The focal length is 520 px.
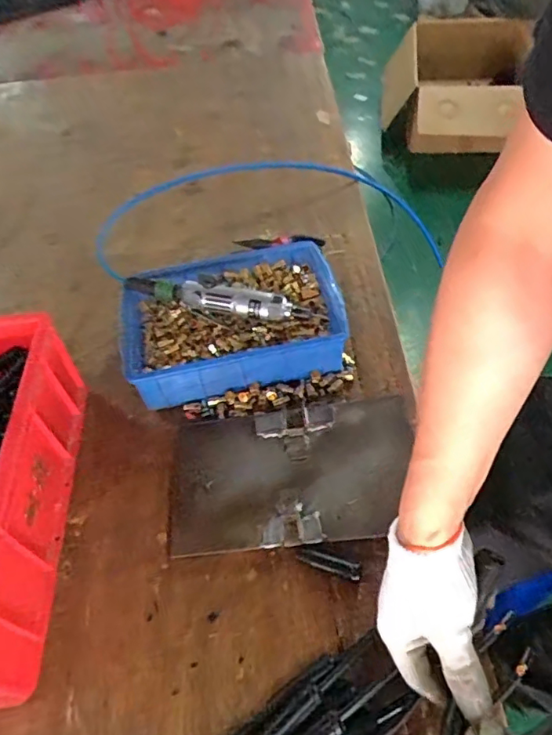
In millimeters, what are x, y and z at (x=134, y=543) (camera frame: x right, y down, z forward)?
(-163, 203, 602)

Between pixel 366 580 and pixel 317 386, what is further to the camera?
pixel 317 386

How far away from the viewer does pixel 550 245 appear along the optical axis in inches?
13.47

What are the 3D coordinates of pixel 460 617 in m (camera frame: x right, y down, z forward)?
(0.141, 0.190, 0.397)

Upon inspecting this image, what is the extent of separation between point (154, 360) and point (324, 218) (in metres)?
0.47

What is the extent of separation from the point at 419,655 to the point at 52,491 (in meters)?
0.43

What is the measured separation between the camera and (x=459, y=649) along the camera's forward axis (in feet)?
1.29

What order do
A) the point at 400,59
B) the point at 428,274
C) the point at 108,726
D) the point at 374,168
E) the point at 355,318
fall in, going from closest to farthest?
the point at 108,726
the point at 355,318
the point at 428,274
the point at 374,168
the point at 400,59

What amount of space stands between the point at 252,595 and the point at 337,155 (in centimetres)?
94.7

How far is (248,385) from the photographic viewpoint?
0.70m

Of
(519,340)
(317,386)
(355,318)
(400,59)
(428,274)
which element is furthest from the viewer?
(400,59)

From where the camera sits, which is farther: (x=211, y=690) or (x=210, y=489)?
(x=210, y=489)

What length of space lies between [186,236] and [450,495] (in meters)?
0.72

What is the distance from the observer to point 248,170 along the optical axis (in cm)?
95.7

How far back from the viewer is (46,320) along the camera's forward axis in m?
0.64

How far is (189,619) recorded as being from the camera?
547 millimetres

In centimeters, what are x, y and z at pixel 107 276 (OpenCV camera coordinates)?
(-26.3, -14.2, 81.3)

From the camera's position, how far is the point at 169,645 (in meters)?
0.53

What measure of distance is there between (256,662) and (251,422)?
0.891ft

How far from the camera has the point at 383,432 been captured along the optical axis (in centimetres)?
64.2

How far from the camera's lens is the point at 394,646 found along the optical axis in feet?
1.39

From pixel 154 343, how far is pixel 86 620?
0.35m

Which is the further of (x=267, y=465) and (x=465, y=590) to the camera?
(x=267, y=465)
